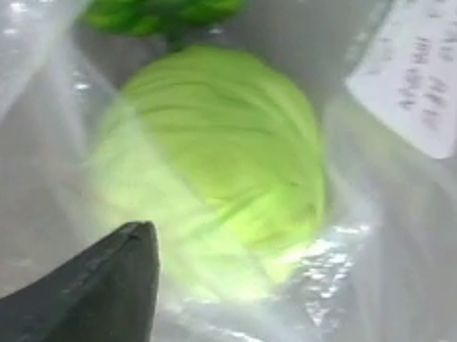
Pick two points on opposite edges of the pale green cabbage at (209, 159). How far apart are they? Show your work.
Physical size ~ 9.3 cm
Edge pixels: (126, 82), (306, 249)
Size in the image = sqrt((306 - 126)**2 + (249 - 82)**2) = 246 px
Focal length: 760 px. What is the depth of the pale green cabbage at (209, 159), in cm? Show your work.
Depth = focal length * physical size / size in the image = 760 * 9.3 / 246 = 28.7 cm
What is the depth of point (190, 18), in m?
0.317
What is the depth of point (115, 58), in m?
0.339
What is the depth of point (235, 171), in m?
0.267
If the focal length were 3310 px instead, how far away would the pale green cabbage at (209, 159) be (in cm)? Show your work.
Depth = focal length * physical size / size in the image = 3310 * 9.3 / 246 = 125.1 cm
